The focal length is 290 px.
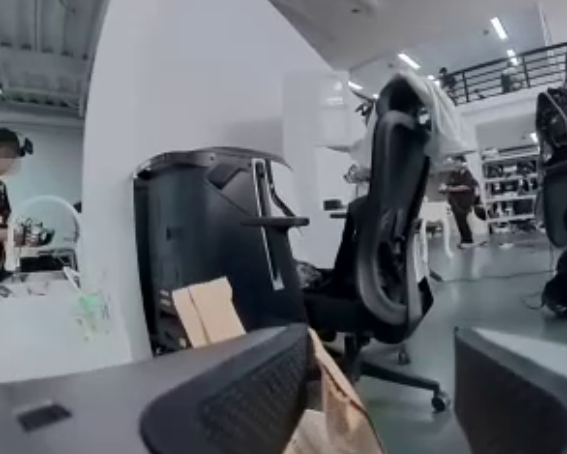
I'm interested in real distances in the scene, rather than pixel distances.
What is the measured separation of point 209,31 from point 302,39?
4.427ft

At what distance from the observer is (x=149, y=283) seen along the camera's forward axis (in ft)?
4.840

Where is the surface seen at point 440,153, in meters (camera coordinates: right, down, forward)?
(0.472, -0.223, 0.781)

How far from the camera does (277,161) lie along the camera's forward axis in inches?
57.44

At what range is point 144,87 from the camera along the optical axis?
1.459 meters

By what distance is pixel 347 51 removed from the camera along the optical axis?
6585mm

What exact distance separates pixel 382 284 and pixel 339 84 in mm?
1884

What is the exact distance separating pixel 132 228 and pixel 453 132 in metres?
1.465

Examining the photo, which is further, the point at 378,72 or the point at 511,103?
the point at 378,72

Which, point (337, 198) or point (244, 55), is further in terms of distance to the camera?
point (244, 55)

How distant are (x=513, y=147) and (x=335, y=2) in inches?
199.04

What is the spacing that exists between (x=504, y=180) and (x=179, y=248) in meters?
5.249

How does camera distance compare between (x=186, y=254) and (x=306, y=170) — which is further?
(x=306, y=170)

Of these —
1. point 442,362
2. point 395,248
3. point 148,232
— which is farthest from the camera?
point 148,232

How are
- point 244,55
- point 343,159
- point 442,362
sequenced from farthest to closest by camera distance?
1. point 244,55
2. point 343,159
3. point 442,362

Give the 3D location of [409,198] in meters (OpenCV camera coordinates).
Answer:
(0.428, -0.096, 0.934)

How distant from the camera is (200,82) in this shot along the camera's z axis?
240.3 centimetres

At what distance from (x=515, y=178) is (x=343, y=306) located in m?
5.048

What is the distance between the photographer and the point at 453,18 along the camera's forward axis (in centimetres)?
441.8

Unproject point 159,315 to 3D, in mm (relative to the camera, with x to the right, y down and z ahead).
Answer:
(-585, 413, 1392)

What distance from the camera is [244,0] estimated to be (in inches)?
106.82

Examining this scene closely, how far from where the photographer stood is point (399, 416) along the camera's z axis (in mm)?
847

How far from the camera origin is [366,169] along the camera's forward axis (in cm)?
86.6
